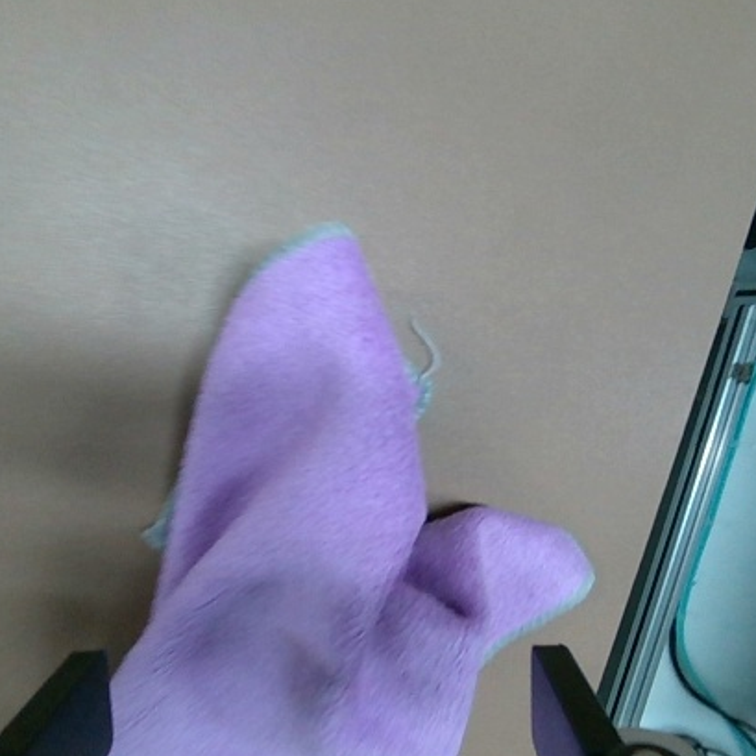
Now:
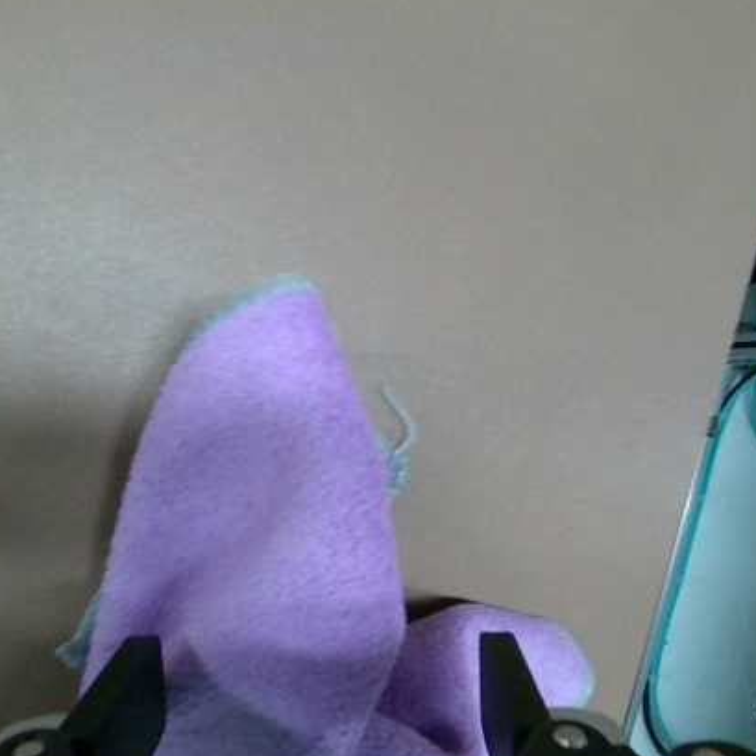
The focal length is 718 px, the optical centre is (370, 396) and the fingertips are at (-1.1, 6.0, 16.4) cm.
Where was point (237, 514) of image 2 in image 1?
[290, 421]
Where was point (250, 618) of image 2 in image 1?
[300, 499]
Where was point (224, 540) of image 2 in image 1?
[279, 441]
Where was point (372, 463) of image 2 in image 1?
[400, 377]
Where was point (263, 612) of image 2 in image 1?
[310, 494]
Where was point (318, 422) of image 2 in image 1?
[356, 343]
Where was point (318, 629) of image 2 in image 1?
[354, 508]
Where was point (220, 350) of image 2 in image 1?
[275, 285]
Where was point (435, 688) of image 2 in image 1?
[452, 569]
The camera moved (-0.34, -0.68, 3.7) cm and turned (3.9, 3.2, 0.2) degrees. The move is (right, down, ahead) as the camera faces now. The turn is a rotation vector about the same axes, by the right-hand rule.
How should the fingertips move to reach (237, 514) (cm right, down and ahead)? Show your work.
Match in image 1: (290, 421)
Lens distortion: small
Corrected for the turn = (290, 421) rotated by (-3.9, -3.2, -0.2) degrees = (249, 471)
Parallax in y = 471 - 514 = -43 px
Pixels from centre = 471 - 396 = 75 px
Depth = (focal length * move down - pixels from centre * move ahead) / parallax = (718 * (-0.68) - 75 * 3.7) / (-43) = (-488.24 - 277.5) / (-43) = -765.74 / (-43) = 17.8 cm
Right of the camera = (x - centre x) * depth / focal length = (237 - 370) * 17.8 / 718 = -3.3 cm
Down from the camera = (y - centre y) * depth / focal length = (514 - 396) * 17.8 / 718 = 2.9 cm
Offset = (right, down, depth) - fingertips = (-3.3, 2.9, 17.8) - (-1.1, 6.0, 16.4) = (-2.2, -3.1, 1.4) cm
Would the fingertips close on that exact spot? no
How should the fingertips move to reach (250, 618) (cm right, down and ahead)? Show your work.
Match in image 1: (300, 499)
Lens distortion: small
Corrected for the turn = (300, 499) rotated by (-3.9, -3.2, -0.2) degrees = (259, 551)
Parallax in y = 551 - 618 = -67 px
Pixels from centre = 551 - 396 = 155 px
Depth = (focal length * move down - pixels from centre * move ahead) / parallax = (718 * (-0.68) - 155 * 3.7) / (-67) = (-488.24 - 573.5) / (-67) = -1061.74 / (-67) = 15.8 cm
Right of the camera = (x - centre x) * depth / focal length = (250 - 370) * 15.8 / 718 = -2.6 cm
Down from the camera = (y - centre y) * depth / focal length = (618 - 396) * 15.8 / 718 = 4.9 cm
Offset = (right, down, depth) - fingertips = (-2.6, 4.9, 15.8) - (-1.1, 6.0, 16.4) = (-1.5, -1.1, -0.6) cm
Would the fingertips close on that exact spot? maybe
